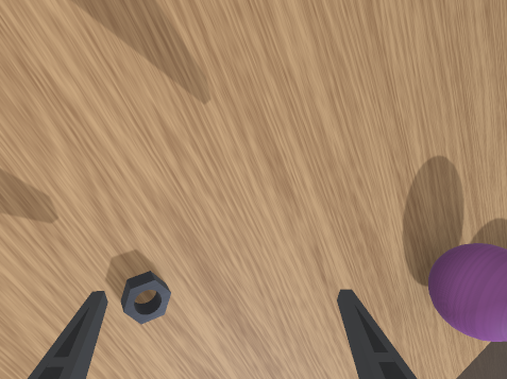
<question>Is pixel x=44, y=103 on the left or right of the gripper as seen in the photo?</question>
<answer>Hmm, left.</answer>
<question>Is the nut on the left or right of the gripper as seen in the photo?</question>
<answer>Hmm, left.</answer>
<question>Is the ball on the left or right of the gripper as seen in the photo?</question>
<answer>Hmm, right.</answer>
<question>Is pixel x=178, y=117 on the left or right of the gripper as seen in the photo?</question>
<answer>Hmm, left.</answer>
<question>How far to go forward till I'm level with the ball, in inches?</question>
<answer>2 inches along the approach axis.</answer>
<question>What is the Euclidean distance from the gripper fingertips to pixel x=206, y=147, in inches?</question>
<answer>I'd put it at 3 inches.</answer>
